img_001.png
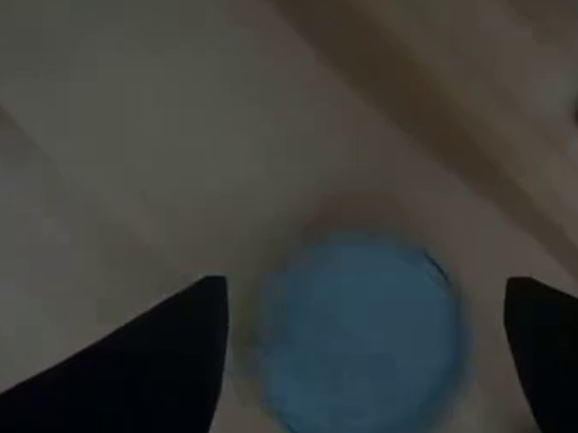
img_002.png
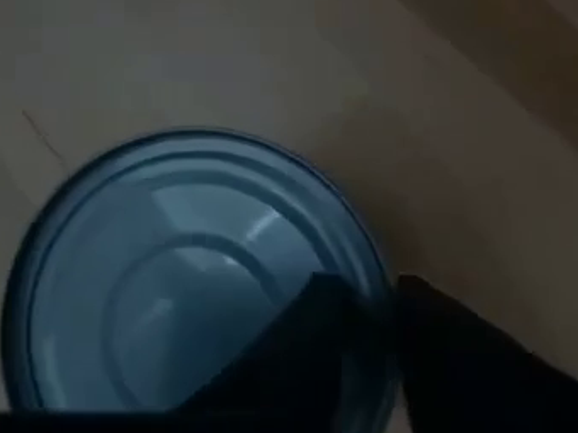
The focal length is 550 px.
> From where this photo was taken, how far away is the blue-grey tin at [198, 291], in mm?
Its depth is about 109 mm.
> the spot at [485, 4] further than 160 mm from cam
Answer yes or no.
no
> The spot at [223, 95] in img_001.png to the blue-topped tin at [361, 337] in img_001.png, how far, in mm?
I get 117 mm.
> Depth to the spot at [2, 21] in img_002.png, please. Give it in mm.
The spot at [2, 21] in img_002.png sits about 156 mm away.
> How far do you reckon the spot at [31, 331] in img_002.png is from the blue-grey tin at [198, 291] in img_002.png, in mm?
~34 mm
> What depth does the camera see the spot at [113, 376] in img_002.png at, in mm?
It's about 112 mm away.
